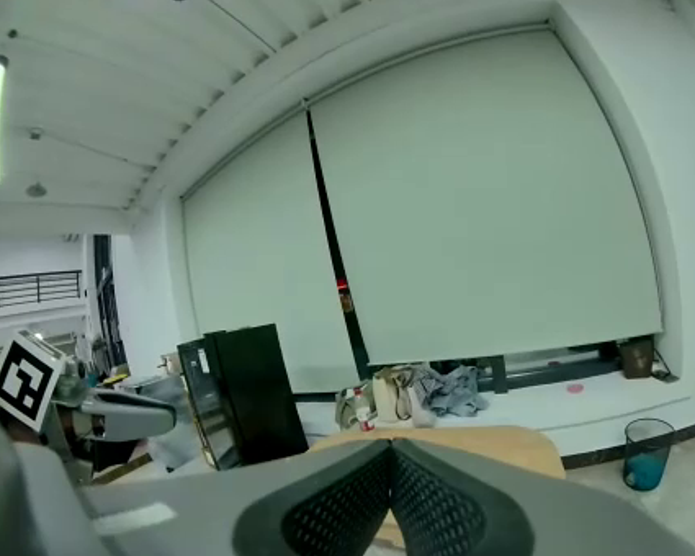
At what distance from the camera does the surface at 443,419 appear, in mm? The camera is 1008 mm from the surface at 443,419.
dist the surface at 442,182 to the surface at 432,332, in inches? That's roughly 32.8 in.
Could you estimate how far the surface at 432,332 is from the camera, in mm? It's roughly 1284 mm from the lens.
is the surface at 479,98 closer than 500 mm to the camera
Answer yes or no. no
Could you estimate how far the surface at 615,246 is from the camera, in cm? 78.2 cm or so.
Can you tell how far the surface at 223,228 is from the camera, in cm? 215.1 cm, roughly.
